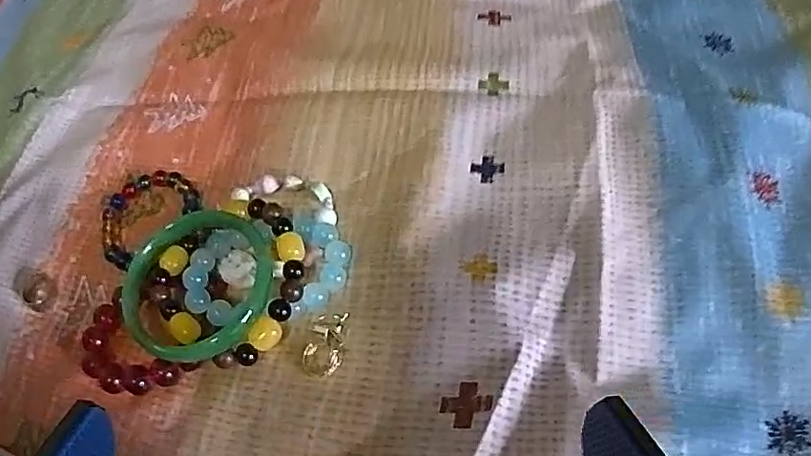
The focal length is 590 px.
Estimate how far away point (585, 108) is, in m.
0.28
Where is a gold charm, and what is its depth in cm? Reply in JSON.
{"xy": [324, 350], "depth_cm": 24.1}
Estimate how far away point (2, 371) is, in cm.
25.8
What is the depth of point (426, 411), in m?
0.22
